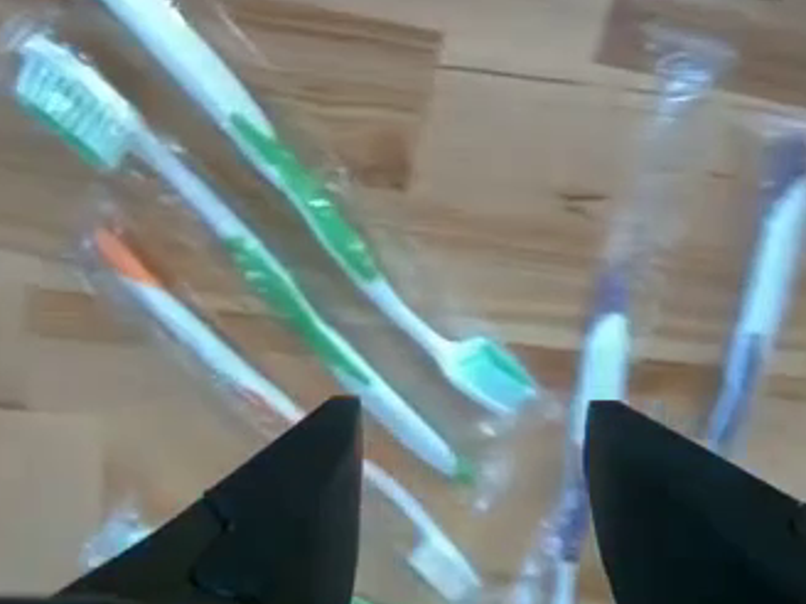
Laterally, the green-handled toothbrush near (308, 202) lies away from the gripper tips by 3.4 cm to the left.
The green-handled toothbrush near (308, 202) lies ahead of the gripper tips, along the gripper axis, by 10.5 cm.
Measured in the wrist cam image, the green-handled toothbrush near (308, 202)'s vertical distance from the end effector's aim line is 0.8 cm up.
